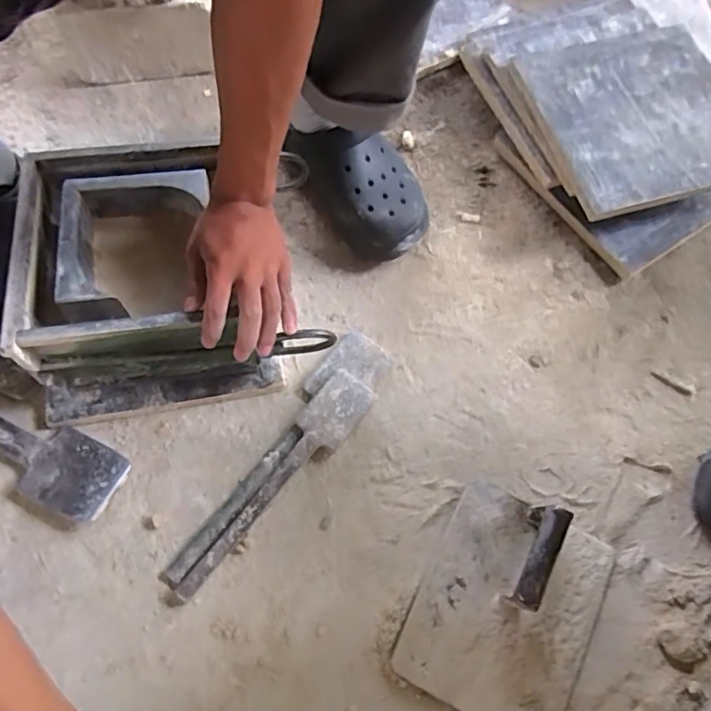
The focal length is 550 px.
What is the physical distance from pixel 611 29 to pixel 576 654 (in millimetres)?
771

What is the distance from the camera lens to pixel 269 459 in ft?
1.929

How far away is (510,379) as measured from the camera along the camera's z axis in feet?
2.109

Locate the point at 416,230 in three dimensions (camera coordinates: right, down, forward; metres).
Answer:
(0.072, -0.147, 0.657)

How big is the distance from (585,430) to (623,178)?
292 mm

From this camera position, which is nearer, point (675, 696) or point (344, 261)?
point (675, 696)

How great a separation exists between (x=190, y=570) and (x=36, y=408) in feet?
0.806

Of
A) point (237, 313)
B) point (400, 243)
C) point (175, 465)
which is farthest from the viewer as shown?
point (400, 243)

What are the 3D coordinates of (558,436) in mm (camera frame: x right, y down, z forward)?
(228, 91, 626)

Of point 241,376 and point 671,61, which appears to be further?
point 671,61

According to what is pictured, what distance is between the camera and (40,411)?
0.595 meters

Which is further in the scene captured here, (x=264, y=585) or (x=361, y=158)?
(x=361, y=158)

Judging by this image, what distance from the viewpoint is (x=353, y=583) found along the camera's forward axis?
1.823 ft

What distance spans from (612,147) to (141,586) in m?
0.712

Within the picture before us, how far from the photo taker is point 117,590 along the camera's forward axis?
54.2cm

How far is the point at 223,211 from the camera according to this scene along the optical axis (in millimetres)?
513

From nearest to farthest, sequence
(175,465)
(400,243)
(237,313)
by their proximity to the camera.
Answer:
(237,313)
(175,465)
(400,243)

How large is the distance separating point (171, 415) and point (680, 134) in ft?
2.225

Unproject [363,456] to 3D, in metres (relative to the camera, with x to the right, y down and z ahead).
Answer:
(0.009, 0.111, 0.606)

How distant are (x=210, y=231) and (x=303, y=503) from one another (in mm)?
291

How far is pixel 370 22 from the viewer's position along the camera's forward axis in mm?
444

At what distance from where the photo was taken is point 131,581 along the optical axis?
0.546 meters

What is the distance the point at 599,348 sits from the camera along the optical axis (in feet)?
2.182
